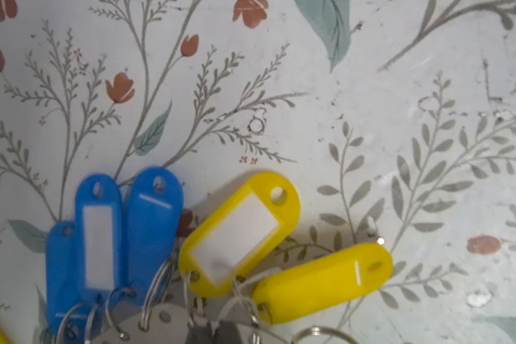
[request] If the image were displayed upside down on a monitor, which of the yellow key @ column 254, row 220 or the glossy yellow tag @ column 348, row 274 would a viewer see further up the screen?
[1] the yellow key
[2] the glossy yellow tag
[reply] [2]
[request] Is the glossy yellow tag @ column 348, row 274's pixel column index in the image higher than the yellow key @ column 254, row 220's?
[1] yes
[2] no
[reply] [1]
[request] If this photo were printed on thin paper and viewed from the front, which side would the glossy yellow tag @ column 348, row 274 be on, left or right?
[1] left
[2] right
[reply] [2]
